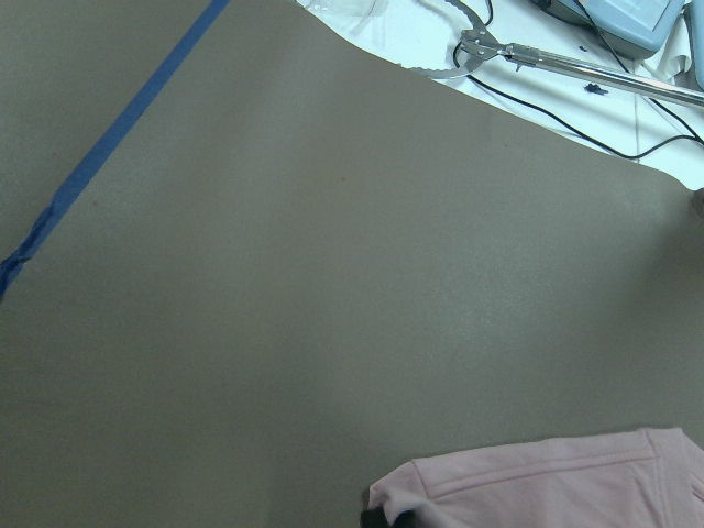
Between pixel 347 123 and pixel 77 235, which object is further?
pixel 347 123

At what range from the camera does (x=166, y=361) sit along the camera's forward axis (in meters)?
0.222

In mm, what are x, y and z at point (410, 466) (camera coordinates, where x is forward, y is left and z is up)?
(228, -26, -89)

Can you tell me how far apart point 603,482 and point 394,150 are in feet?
0.705

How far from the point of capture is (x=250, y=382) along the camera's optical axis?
0.747ft

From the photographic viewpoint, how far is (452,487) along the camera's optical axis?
228 millimetres

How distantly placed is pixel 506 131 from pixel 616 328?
0.151 m

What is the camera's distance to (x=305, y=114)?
0.315 metres

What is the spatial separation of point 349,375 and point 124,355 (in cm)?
9.9

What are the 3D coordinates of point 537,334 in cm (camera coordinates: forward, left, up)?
(28.1, -10.2, -3.7)

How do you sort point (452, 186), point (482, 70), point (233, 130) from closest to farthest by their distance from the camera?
1. point (233, 130)
2. point (452, 186)
3. point (482, 70)

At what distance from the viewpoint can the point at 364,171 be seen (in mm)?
306

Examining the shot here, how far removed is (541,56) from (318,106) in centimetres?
34.5

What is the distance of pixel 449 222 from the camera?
11.96 inches

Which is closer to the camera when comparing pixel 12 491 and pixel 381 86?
pixel 12 491

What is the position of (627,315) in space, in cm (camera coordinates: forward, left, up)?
(30.5, -16.4, -2.9)

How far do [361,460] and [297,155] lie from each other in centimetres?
17.1

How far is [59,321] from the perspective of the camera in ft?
0.716

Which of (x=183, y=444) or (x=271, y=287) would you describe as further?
(x=271, y=287)

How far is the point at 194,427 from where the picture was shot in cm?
21.2

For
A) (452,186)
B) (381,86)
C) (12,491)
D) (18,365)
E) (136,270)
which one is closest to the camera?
(12,491)

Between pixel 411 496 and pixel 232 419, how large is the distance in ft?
0.276

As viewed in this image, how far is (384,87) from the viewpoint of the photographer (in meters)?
0.346
